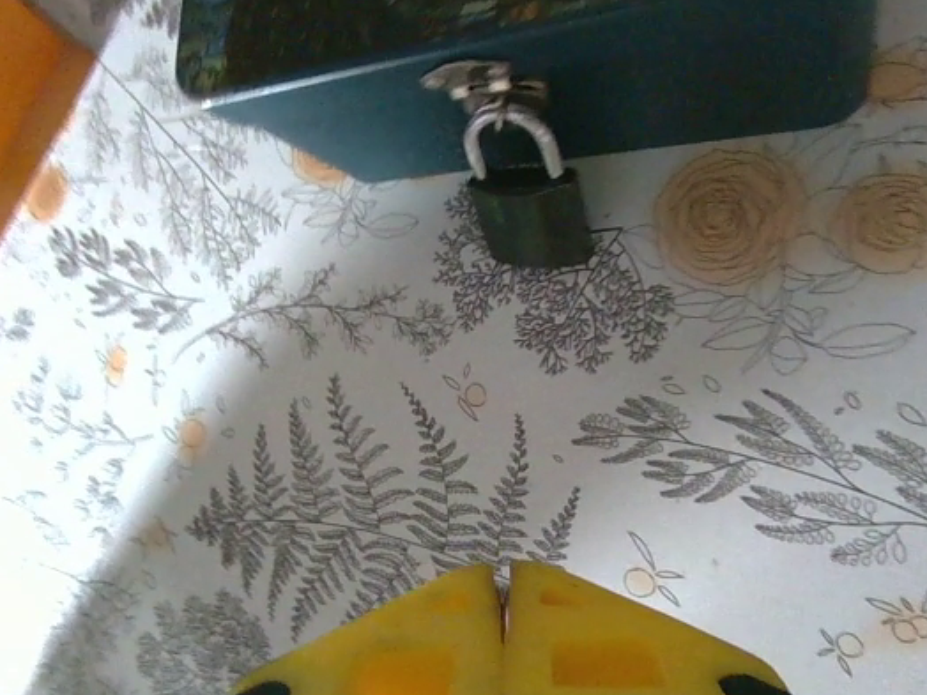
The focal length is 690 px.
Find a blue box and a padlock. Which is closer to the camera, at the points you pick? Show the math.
Blue box: at (630, 57), depth ≈ 14.8 cm
Padlock: at (529, 216), depth ≈ 19.1 cm
Compare the depths: 14.8 < 19.1
Closer to the camera: blue box
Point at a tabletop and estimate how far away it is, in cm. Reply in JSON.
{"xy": [772, 446], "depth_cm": 18.0}
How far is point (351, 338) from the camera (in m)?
0.24
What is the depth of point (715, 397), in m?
0.19
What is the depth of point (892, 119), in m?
0.18
